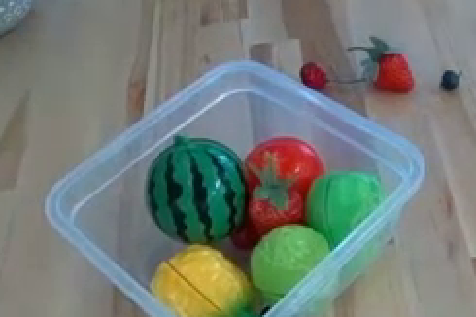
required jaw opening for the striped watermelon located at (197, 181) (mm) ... 57
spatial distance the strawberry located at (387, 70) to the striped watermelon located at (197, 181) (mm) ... 204
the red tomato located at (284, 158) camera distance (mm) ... 388
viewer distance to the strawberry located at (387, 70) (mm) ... 499
